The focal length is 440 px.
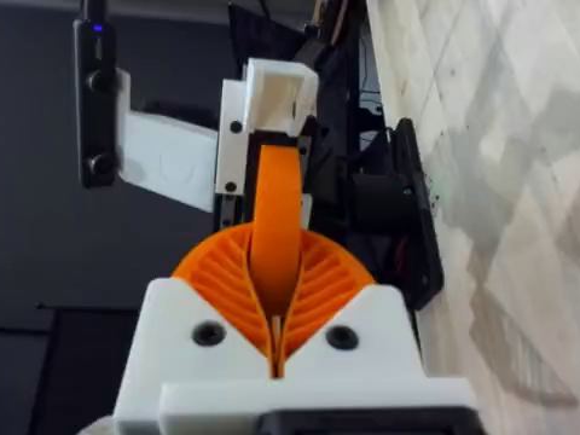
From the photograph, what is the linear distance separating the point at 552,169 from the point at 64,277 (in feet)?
7.534

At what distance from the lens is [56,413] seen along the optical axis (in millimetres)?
1589

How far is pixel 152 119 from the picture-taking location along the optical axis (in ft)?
1.078

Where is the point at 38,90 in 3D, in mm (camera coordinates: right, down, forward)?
(-1557, -790, 2618)

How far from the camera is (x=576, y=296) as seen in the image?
24.7 centimetres

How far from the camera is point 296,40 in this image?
803mm

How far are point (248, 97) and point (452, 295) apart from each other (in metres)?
0.247

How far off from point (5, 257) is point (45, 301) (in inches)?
12.92

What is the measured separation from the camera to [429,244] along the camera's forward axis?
0.415 meters

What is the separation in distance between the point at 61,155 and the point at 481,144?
256.1 centimetres

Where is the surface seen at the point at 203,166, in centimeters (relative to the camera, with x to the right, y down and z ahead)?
(-6.3, -3.7, 31.7)

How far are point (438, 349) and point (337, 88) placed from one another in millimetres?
609

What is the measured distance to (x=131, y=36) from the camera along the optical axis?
2.966 metres

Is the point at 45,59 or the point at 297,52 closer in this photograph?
the point at 297,52

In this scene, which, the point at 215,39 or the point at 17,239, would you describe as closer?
the point at 17,239

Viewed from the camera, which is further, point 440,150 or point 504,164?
point 440,150

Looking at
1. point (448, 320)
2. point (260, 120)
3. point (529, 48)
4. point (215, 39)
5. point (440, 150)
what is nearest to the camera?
point (260, 120)

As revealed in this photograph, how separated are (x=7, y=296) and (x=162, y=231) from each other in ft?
2.626

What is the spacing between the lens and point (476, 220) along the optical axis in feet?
1.151

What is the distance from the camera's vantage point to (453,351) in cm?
37.0

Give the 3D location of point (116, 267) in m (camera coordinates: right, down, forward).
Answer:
(-0.885, 0.256, 2.203)

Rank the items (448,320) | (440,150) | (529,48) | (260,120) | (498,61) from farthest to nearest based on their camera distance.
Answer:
(440,150), (448,320), (498,61), (529,48), (260,120)

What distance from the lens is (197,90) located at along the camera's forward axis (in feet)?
9.121
